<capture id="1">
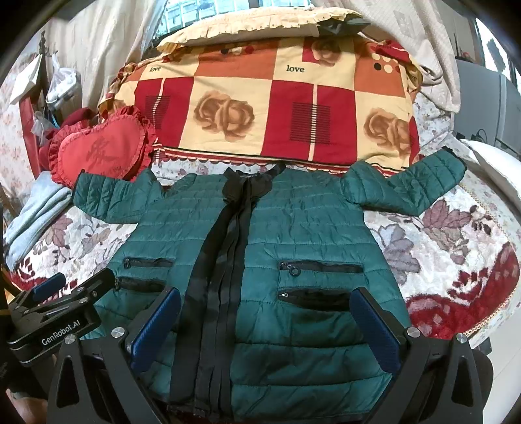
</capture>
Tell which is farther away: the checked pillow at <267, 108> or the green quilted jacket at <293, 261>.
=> the checked pillow
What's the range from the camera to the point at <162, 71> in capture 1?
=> 19.1 inches
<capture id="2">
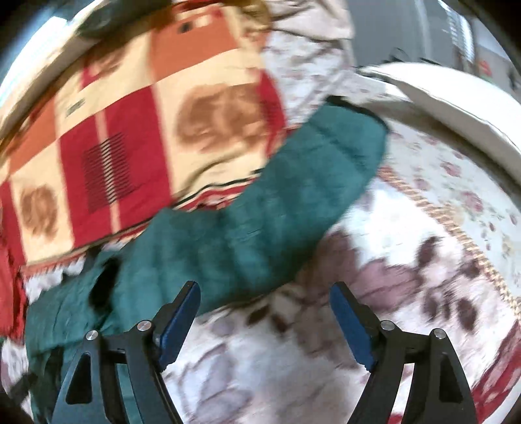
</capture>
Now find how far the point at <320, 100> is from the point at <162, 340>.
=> 16.7 inches
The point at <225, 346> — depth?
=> 6.6 inches
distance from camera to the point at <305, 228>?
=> 7.9 inches
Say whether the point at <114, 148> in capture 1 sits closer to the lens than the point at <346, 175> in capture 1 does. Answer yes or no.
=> no
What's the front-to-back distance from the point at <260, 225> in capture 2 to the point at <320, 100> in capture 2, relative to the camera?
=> 3.2 inches
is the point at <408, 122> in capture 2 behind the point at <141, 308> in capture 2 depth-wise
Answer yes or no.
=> yes
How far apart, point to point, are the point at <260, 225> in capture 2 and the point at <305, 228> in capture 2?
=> 2.4 inches
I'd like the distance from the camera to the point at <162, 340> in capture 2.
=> 2.4 inches
